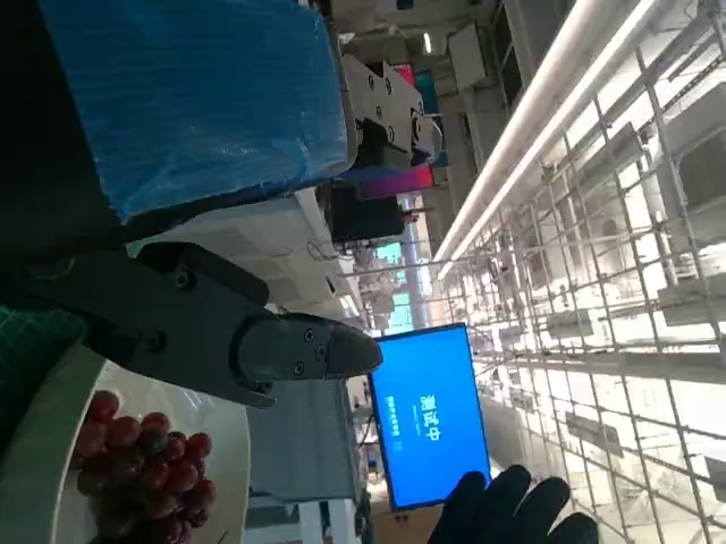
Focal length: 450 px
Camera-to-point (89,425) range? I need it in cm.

23.7 centimetres

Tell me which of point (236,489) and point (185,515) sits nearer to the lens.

point (185,515)

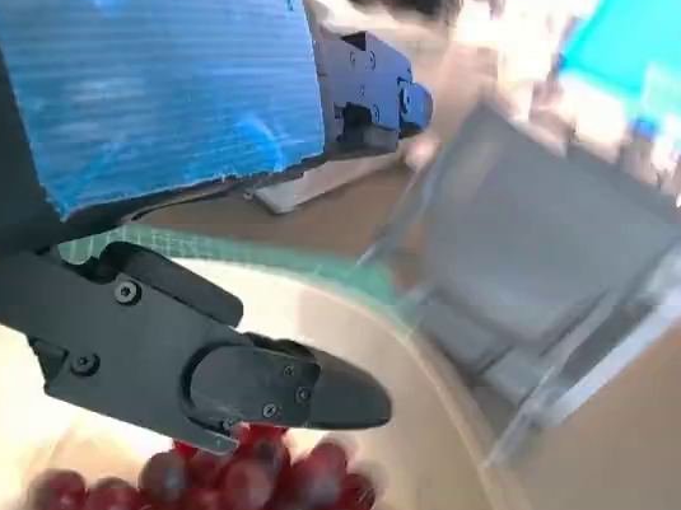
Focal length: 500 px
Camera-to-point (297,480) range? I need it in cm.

18.9 centimetres

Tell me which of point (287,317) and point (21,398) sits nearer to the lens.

point (21,398)

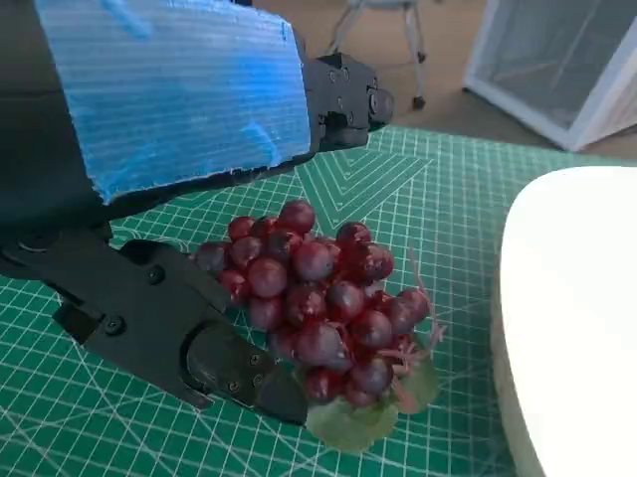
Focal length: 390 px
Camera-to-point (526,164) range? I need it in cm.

33.0 centimetres

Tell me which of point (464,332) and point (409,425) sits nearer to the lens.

point (409,425)

